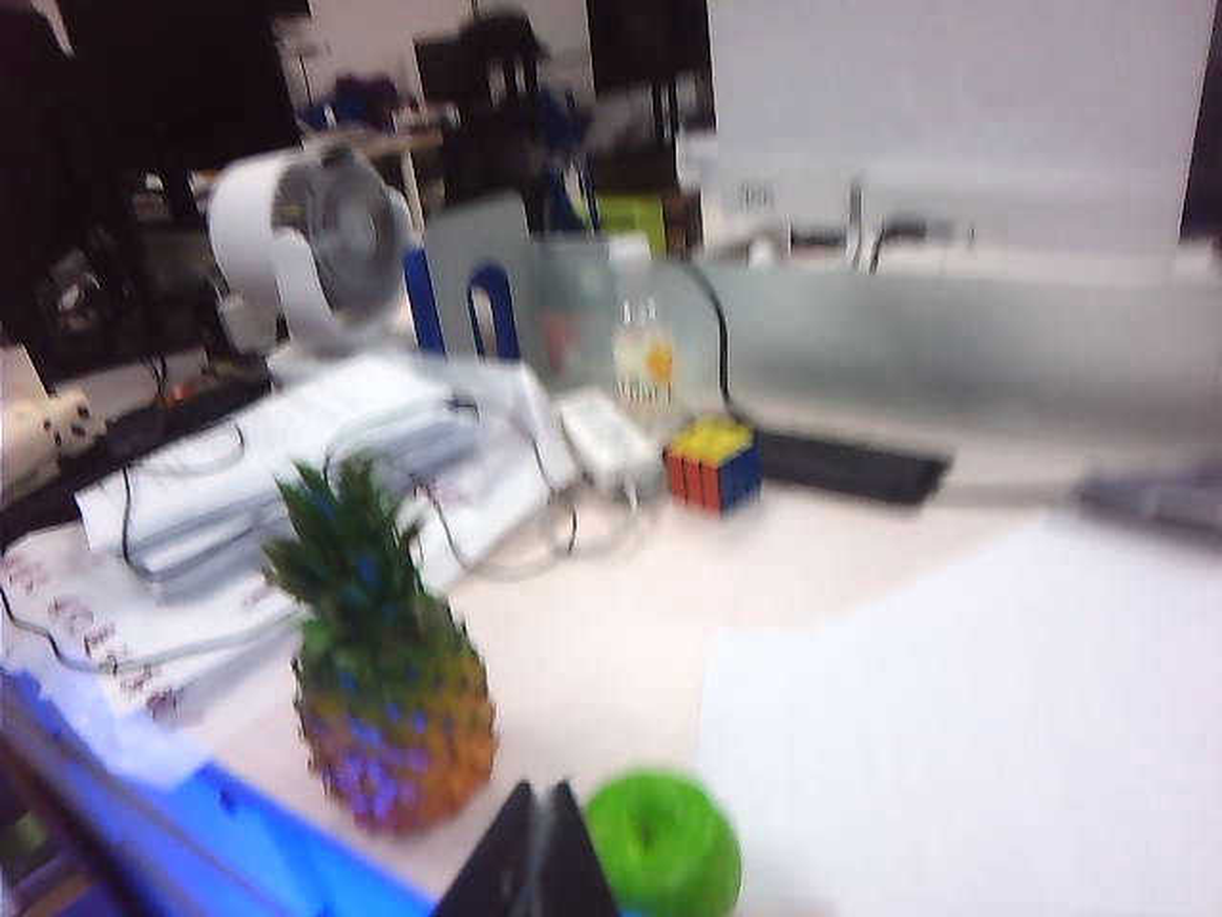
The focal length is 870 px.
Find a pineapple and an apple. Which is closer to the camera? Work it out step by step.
Pineapple: pixel (390, 719), depth ≈ 44.0 cm
Apple: pixel (663, 845), depth ≈ 37.5 cm
Compare the depths: 37.5 < 44.0
Closer: apple
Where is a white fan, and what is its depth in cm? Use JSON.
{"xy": [314, 241], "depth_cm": 99.8}
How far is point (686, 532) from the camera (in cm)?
72.5
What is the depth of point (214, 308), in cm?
127.8
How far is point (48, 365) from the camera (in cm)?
126.9
